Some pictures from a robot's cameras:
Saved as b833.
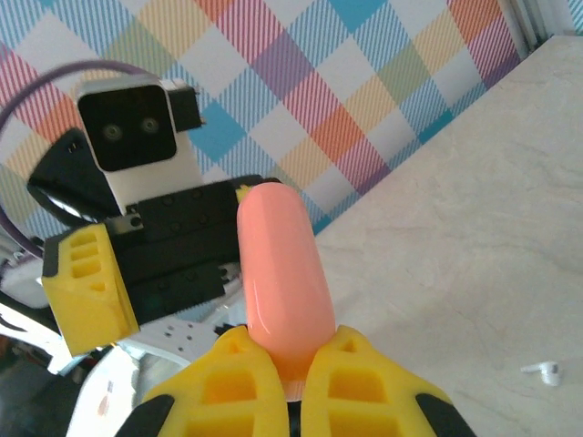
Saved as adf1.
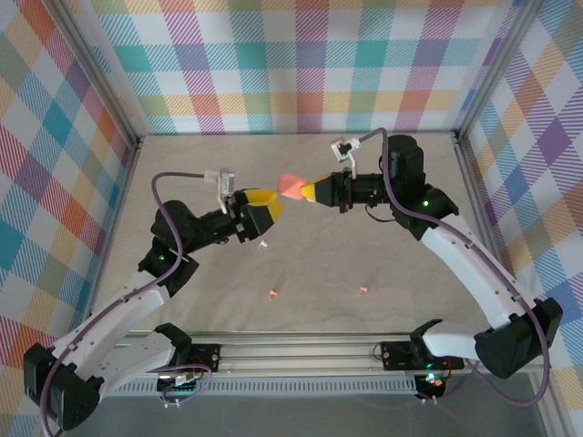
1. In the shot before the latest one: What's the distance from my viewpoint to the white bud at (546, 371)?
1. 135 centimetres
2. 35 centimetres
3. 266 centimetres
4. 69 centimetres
2
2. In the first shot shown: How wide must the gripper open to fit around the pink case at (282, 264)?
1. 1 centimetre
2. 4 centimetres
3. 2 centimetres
3
